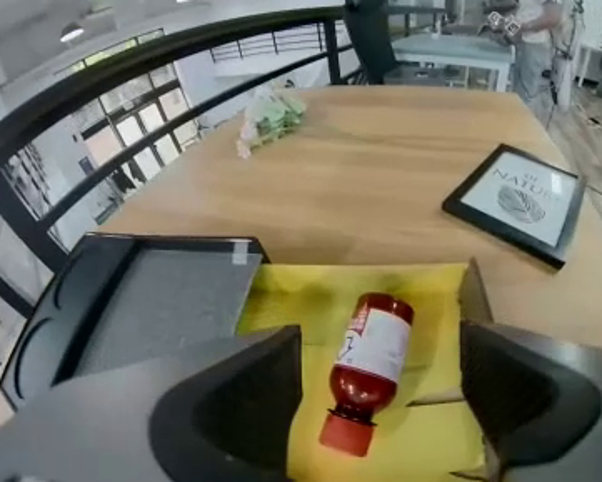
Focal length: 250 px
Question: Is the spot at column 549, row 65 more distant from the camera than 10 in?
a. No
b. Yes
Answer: b

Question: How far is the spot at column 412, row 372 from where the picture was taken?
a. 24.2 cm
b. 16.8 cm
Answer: b

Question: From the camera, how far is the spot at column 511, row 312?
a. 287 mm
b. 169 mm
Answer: b

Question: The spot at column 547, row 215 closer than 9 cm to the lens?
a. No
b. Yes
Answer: a

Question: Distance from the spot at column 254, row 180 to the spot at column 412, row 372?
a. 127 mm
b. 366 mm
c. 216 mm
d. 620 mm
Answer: b

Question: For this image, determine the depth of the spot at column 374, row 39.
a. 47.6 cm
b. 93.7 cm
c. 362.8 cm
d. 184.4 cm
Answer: b

